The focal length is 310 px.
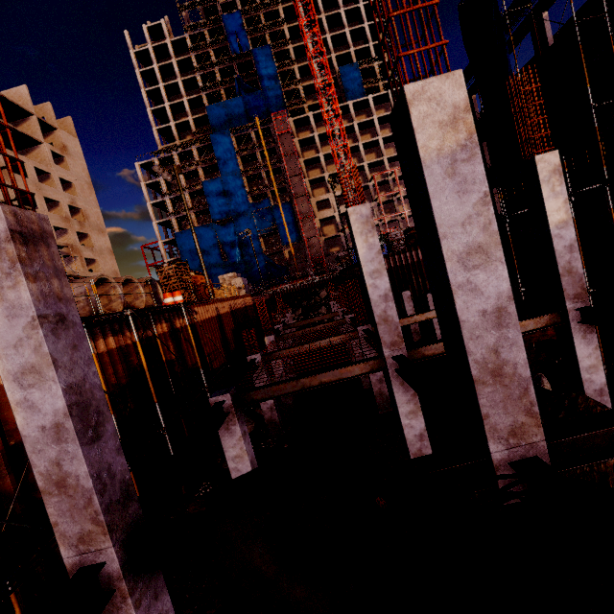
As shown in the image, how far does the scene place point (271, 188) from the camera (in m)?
65.4

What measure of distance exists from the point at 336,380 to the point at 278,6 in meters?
83.5

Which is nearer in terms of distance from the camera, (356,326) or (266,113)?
(356,326)

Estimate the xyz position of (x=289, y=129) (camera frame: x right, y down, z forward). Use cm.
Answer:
(-334, -3351, 5781)

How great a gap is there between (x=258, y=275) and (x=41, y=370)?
58285mm

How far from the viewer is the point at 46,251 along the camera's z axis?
3699 millimetres

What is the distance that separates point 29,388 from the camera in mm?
3402

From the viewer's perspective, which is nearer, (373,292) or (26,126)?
(373,292)

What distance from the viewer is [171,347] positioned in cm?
1505

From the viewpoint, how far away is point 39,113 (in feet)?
154

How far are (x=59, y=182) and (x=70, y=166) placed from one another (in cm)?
520

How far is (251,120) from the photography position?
62625 mm

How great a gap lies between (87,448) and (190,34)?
8636cm

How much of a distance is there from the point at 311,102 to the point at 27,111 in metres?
50.5

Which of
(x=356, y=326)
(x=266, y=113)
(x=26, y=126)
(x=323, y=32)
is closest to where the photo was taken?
(x=356, y=326)

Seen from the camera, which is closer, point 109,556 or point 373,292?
point 109,556

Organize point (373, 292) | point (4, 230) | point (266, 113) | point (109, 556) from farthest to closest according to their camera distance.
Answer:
point (266, 113)
point (373, 292)
point (109, 556)
point (4, 230)

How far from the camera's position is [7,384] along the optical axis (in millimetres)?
3402

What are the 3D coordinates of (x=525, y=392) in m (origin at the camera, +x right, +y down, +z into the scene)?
(2.36, 0.93, 3.32)

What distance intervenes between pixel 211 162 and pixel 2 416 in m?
68.3

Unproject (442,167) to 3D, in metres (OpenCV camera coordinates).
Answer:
(1.40, -1.44, 3.17)

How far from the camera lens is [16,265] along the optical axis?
130 inches

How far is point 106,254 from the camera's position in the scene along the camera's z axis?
1984 inches
